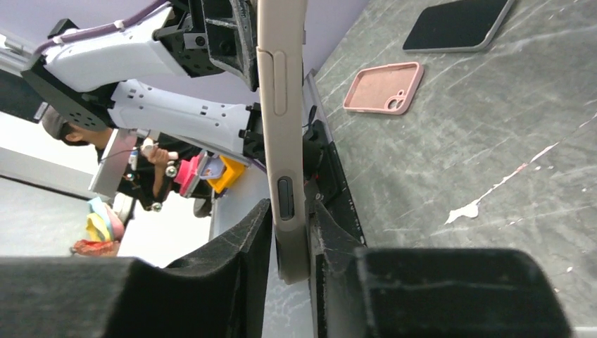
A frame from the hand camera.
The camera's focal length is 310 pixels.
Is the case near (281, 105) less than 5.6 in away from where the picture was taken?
yes
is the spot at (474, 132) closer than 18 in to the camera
yes
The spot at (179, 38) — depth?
~11.6 in
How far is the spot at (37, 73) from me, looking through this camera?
~14.1 in
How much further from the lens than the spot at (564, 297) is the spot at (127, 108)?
~8.7 in
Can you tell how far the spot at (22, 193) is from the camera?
~106.2 in
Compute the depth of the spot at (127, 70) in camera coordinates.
~13.9 in
